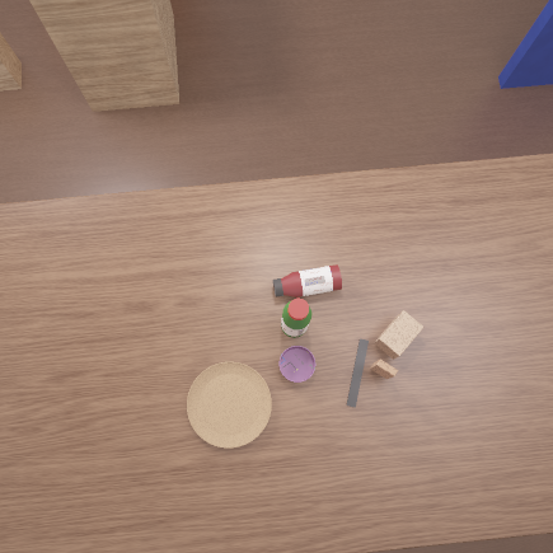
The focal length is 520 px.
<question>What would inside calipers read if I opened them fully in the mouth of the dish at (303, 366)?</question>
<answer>5.6 centimetres</answer>
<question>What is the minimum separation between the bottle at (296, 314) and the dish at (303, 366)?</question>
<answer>1.6 centimetres</answer>
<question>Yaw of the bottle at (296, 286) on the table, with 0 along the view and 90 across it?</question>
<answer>77°</answer>
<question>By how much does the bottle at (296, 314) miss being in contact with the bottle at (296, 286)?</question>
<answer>2.1 centimetres</answer>
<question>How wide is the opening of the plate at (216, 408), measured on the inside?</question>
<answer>13.3 centimetres</answer>
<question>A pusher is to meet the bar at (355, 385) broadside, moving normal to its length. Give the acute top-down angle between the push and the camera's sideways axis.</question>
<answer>10°</answer>
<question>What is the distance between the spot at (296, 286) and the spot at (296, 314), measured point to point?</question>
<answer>11.1 centimetres</answer>
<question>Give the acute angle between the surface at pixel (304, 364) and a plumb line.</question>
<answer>89°</answer>
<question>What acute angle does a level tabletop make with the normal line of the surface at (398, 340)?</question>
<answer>90°</answer>
